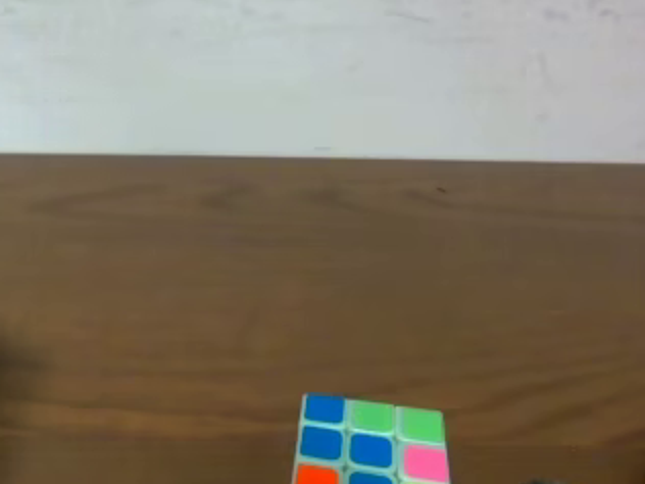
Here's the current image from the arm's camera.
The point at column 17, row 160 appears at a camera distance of 56.3 centimeters.
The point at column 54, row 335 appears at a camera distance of 36.8 centimeters.
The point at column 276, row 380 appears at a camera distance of 36.1 centimeters.
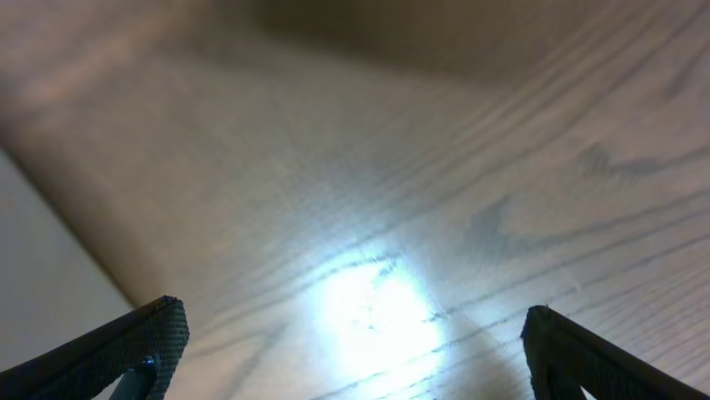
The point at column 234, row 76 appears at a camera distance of 20.1 centimeters.
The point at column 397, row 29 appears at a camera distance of 19.3 centimeters.
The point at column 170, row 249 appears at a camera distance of 22.6 centimeters.
